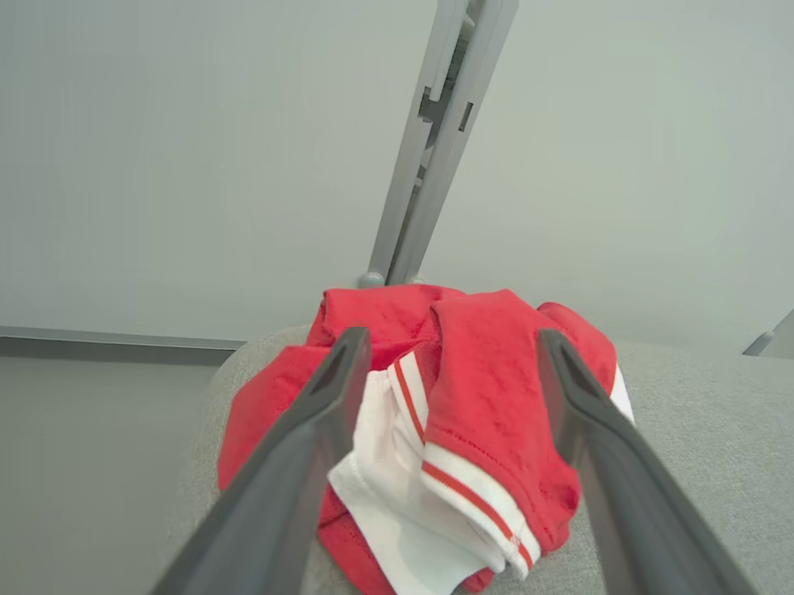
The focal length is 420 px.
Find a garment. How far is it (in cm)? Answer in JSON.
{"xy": [455, 473], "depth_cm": 14.7}
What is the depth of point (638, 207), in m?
0.677
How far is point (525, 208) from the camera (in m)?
0.629
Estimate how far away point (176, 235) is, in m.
0.526
